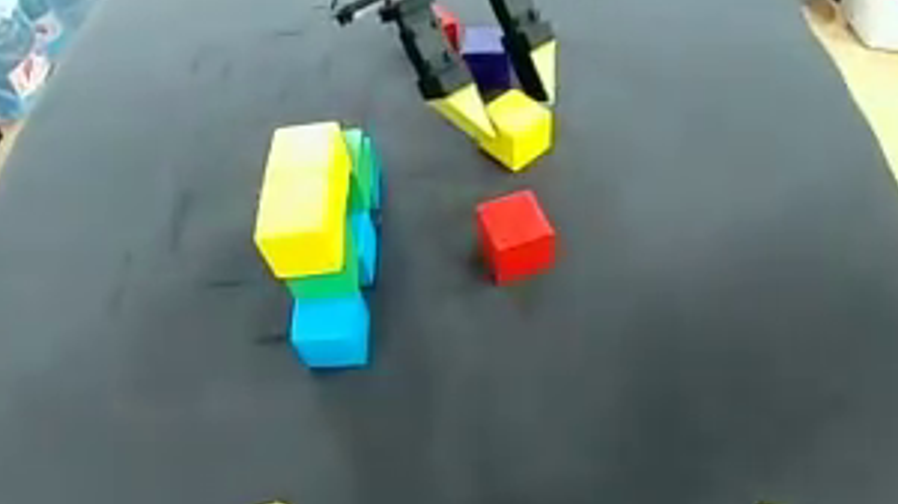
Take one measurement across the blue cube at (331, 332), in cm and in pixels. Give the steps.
Physical size: about 3.7 cm
Endpoints: (290, 332), (368, 332)
Apparent size = 368 - 290 = 78 px
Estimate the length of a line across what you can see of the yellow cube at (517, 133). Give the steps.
Physical size: about 4.6 cm
Endpoints: (517, 90), (517, 168)
Apparent size = 168 - 90 = 78 px
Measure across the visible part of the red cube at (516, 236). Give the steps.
Physical size: about 4.1 cm
Endpoints: (505, 199), (528, 276)
Apparent size = sqrt((528 - 505)^2 + (276 - 199)^2) = 80 px
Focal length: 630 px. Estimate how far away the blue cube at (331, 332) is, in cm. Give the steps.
Distance = focal length * physical size / apparent size = 630 * 3.7 / 78 = 29.9 cm
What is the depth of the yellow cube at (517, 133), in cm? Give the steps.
Distance = focal length * physical size / apparent size = 630 * 4.6 / 78 = 37.2 cm
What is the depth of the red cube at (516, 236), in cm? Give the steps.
Distance = focal length * physical size / apparent size = 630 * 4.1 / 80 = 32.3 cm
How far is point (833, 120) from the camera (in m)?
0.390
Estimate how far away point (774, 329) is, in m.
0.308
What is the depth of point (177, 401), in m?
0.290
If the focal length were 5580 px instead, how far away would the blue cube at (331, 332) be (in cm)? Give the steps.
Distance = focal length * physical size / apparent size = 5580 * 3.7 / 78 = 264.7 cm
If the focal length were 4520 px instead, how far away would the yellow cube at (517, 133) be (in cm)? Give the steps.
Distance = focal length * physical size / apparent size = 4520 * 4.6 / 78 = 266.6 cm
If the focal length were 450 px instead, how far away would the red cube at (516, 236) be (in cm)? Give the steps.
Distance = focal length * physical size / apparent size = 450 * 4.1 / 80 = 23.1 cm
